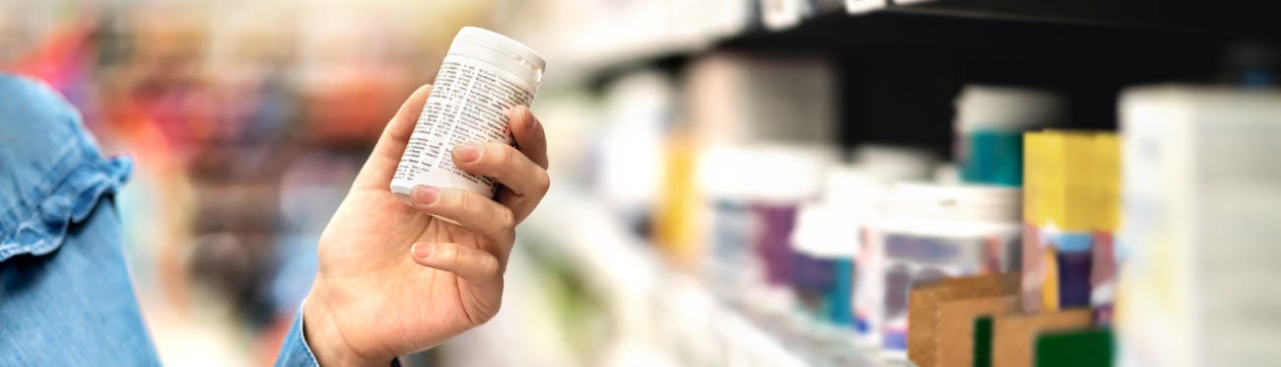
The white supplement bottle at pixel 468,108 is approximately five centimetres in width.
Seen from the camera, the container with lid at pixel 939,244 lies at a depth of ninety-seven centimetres.
Size-wise, of the white bottle cap at pixel 500,52 and the white supplement bottle at pixel 468,108, the bigger one is the white supplement bottle.
Lengthwise, the bottle cap at pixel 501,46 comes in at around five centimetres.
The estimated length of the container with lid at pixel 939,244 is eleven centimetres.
